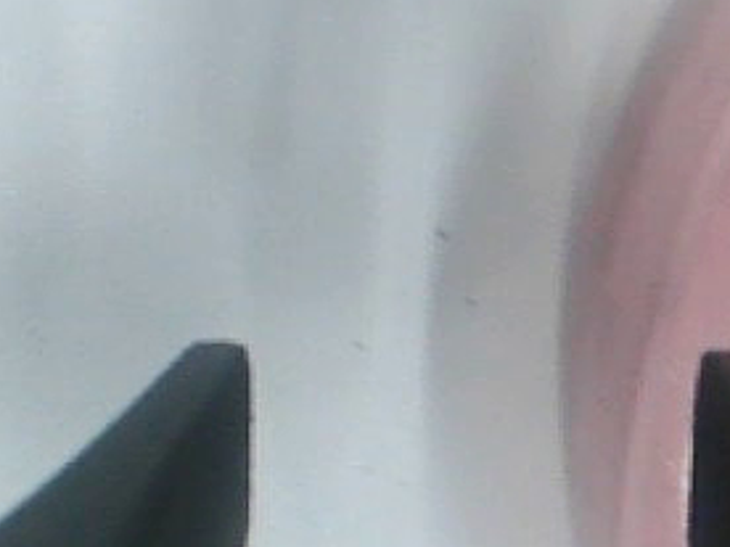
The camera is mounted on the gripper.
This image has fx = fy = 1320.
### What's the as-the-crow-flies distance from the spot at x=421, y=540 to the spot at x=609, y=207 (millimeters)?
~49 millimeters

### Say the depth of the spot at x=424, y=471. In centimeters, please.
I'd estimate 17.4 centimeters.

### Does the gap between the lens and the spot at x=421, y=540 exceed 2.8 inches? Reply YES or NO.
YES

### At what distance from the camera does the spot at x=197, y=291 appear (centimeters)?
16.0 centimeters.

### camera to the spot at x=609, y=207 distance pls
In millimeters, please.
Its depth is about 174 millimeters.

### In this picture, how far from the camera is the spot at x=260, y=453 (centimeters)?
Maybe 16.7 centimeters.

